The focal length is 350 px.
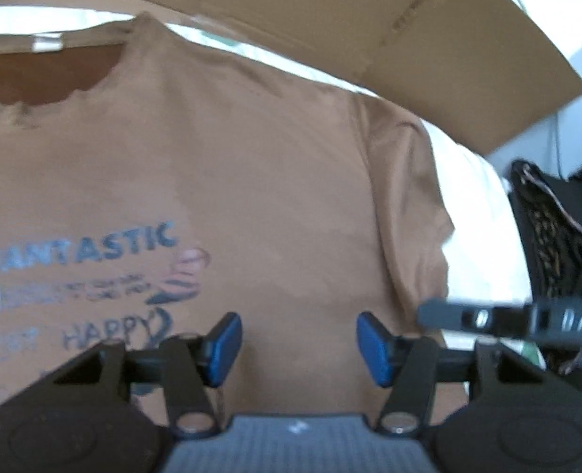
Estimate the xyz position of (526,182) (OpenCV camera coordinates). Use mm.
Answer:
(312, -72, 388)

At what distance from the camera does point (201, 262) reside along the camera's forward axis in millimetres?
189

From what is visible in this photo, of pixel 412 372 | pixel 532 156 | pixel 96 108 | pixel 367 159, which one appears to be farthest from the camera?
pixel 532 156

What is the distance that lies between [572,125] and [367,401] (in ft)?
1.67

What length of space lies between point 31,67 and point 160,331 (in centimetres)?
21.3

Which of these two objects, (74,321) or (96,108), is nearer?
(74,321)

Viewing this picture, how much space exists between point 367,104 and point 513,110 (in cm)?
21.7

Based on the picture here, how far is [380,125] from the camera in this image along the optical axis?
30.4cm

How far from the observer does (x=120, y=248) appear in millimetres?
170

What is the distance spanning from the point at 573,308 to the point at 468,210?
255 mm

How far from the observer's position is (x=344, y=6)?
1.019 feet

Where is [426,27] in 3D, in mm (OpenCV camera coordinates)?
(142, -221, 303)

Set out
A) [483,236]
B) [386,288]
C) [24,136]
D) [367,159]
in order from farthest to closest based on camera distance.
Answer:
[483,236] > [367,159] > [386,288] > [24,136]

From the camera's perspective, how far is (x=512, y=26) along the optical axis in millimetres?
263

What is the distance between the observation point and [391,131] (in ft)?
0.97

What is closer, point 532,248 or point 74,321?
point 74,321

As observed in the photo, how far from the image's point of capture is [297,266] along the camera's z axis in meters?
0.22

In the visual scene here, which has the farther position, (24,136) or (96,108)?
(96,108)

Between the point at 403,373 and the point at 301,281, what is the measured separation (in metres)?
0.14

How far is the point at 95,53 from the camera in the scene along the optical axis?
0.21m

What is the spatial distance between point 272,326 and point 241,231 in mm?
59

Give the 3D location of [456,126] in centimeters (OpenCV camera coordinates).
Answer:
(21.9, -14.6, 41.3)

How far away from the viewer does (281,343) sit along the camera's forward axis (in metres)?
0.19
